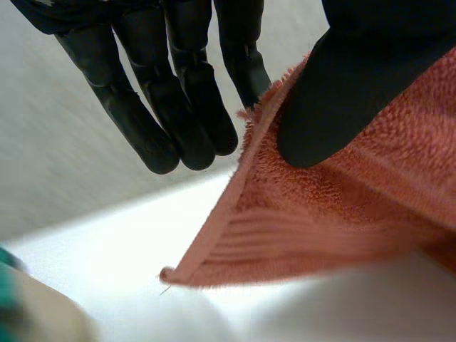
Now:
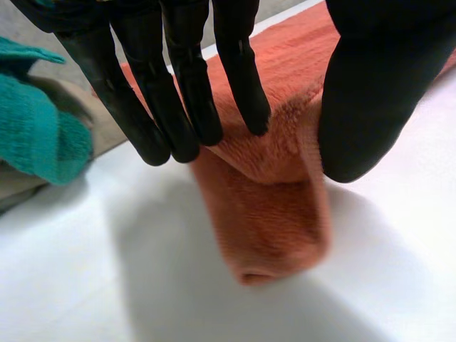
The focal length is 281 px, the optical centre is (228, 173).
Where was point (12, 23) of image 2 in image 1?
[16, 139]
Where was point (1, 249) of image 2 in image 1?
out of view
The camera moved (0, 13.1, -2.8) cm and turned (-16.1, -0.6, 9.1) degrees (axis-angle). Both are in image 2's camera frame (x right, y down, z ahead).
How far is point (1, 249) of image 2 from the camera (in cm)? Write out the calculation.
Match in image 1: out of view, so can't triangulate
Depth by eye ≈ 20.3 cm
